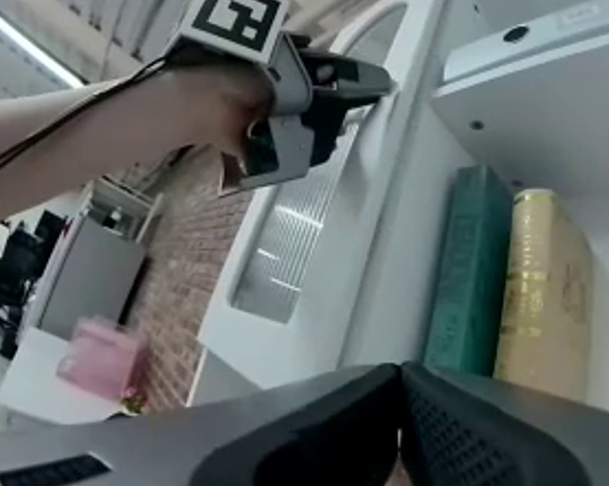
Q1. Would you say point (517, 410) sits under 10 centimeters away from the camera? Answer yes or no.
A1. yes

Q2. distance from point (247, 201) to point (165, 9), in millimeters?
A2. Somewhere around 1881 millimeters.

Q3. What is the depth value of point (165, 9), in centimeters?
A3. Approximately 222.6 centimeters.

